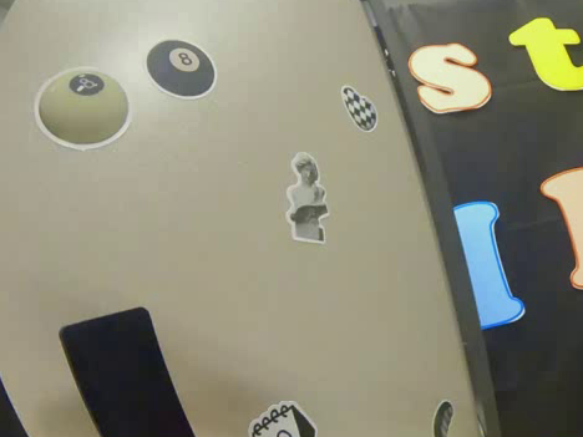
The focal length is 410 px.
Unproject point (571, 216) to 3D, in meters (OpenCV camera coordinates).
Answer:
(0.585, -0.032, 0.693)

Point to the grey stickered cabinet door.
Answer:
[227,258]

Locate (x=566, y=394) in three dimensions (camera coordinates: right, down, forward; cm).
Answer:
(58.4, 41.5, 61.8)

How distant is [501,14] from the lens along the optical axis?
846 mm

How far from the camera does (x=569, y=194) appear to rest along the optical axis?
2.305 feet

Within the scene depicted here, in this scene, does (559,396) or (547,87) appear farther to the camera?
(547,87)

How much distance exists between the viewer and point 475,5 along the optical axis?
87.1 cm

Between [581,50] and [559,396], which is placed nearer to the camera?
[559,396]

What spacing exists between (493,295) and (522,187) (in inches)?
10.82

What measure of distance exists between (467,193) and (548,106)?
13.42 inches

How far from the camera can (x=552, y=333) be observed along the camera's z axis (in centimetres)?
65.6

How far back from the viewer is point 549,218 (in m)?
0.705

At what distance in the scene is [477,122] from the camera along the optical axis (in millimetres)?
788

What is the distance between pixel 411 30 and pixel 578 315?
34.54 inches

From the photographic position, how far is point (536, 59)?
2.604 ft

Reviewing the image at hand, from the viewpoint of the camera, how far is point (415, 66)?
0.842 metres

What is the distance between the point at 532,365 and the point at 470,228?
0.361 m
